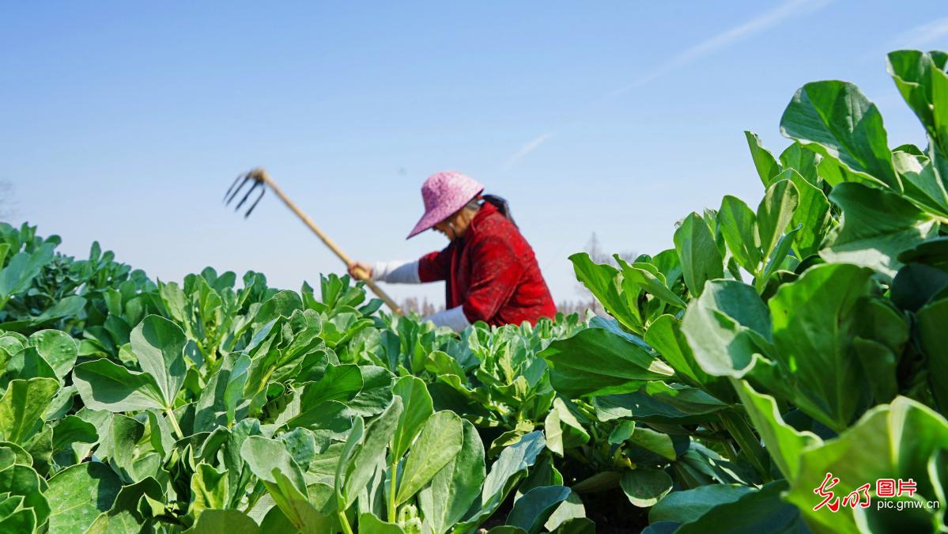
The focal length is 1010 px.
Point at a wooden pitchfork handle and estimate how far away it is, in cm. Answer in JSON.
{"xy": [330, 243], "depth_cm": 449.1}
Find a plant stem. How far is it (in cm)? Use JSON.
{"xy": [392, 492], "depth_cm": 96.4}
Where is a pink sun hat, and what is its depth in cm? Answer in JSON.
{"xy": [444, 197], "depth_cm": 356.2}
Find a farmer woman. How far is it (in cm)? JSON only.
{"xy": [472, 258], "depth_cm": 328.4}
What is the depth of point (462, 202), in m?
3.495
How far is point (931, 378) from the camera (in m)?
0.889
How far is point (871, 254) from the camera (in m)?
0.909
